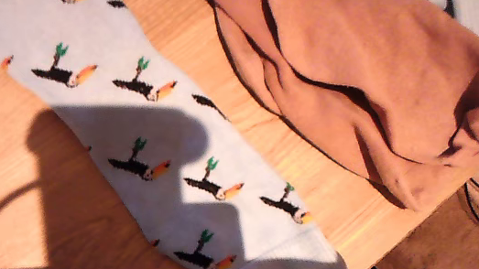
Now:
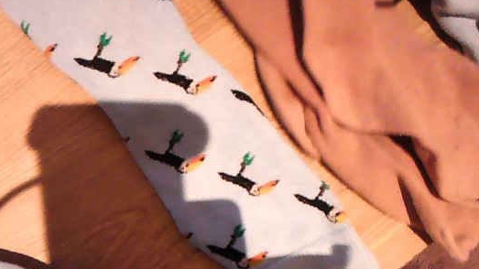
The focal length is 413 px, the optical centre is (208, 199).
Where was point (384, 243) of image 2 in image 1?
[354, 242]
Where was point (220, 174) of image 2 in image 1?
[185, 179]
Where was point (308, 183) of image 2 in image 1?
[272, 185]
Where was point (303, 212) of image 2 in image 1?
[269, 214]
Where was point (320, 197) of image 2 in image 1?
[285, 198]
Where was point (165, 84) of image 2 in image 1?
[125, 92]
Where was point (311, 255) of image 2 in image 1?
[280, 258]
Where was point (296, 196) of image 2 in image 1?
[261, 198]
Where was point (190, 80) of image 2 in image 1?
[151, 87]
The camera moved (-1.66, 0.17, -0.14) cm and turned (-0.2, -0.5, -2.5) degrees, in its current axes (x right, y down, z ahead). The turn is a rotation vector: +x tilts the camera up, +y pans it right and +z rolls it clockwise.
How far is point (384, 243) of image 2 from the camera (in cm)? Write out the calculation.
In image 1: (354, 242)
Lens distortion: small
Without the rotation = (354, 242) rotated by (0.2, 0.5, 2.5) degrees = (356, 247)
Parallax in x = 356 - 384 = -28 px
Pixels from centre = 356 - 208 = 148 px
Depth = (focal length * move right - pixels from centre * move ahead) / parallax = (413 * (-1.66) - 148 * (-0.14)) / (-28) = (-685.58 - (-20.72)) / (-28) = -664.86 / (-28) = 23.7 cm
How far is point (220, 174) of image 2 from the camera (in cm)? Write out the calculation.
In image 1: (185, 179)
Lens distortion: small
Without the rotation = (185, 179) rotated by (0.2, 0.5, 2.5) degrees = (190, 177)
Parallax in x = 190 - 220 = -30 px
Pixels from centre = 190 - 208 = -18 px
Depth = (focal length * move right - pixels from centre * move ahead) / parallax = (413 * (-1.66) - (-18) * (-0.14)) / (-30) = (-685.58 - 2.52) / (-30) = -688.1 / (-30) = 22.9 cm
